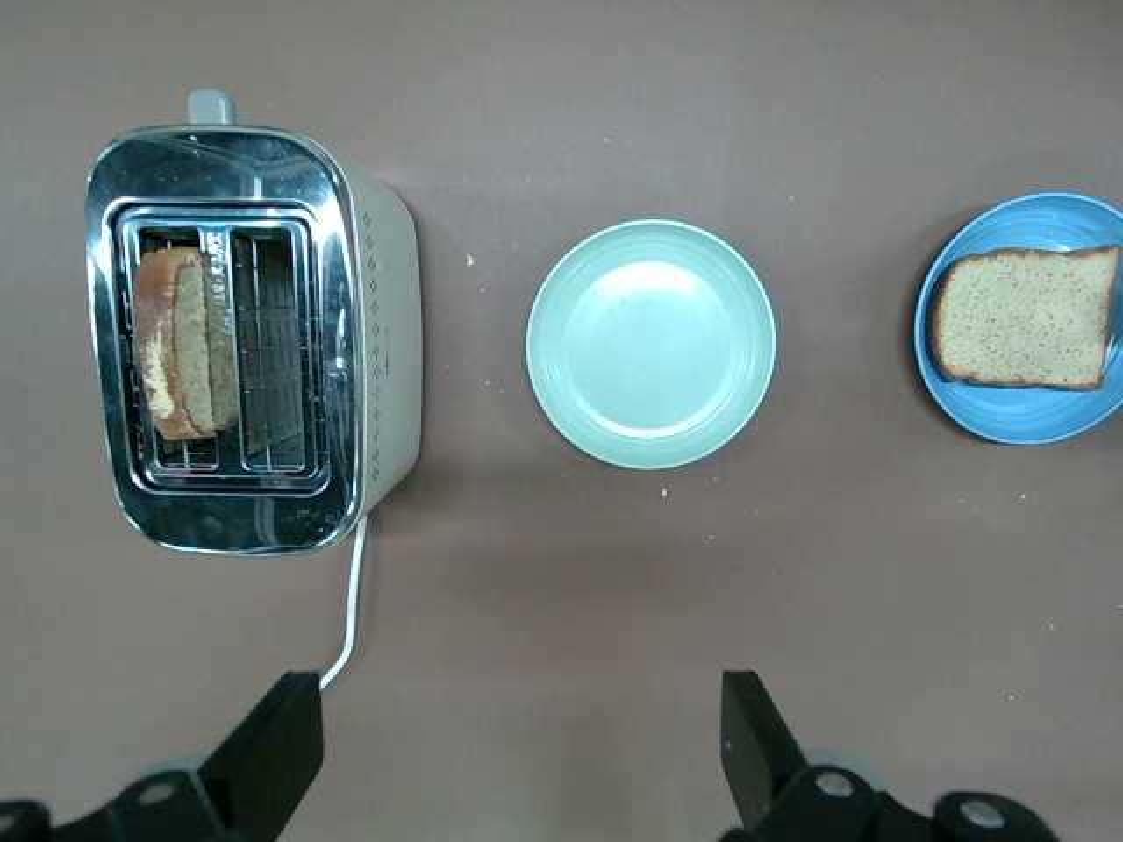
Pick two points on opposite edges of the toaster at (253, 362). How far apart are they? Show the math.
Real size ~ 24.3 cm
Opposite edges: (253, 128), (253, 553)
Size in the image = 553 - 128 = 425 px
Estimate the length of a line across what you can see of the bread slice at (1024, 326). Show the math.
Real size ~ 10.8 cm
Opposite edges: (1024, 249), (1024, 385)
Size in the image = 385 - 249 = 136 px
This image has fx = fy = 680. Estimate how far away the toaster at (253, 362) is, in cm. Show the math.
Depth = focal length * real size / size in the image = 680 * 24.3 / 425 = 38.9 cm
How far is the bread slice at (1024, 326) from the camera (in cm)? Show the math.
Depth = focal length * real size / size in the image = 680 * 10.8 / 136 = 54.0 cm
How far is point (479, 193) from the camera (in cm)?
54.7
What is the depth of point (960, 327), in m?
0.542
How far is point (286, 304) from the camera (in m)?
0.458
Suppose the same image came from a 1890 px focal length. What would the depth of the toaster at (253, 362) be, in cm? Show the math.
Depth = focal length * real size / size in the image = 1890 * 24.3 / 425 = 108.1 cm
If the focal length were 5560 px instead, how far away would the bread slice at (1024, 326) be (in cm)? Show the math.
Depth = focal length * real size / size in the image = 5560 * 10.8 / 136 = 441.5 cm
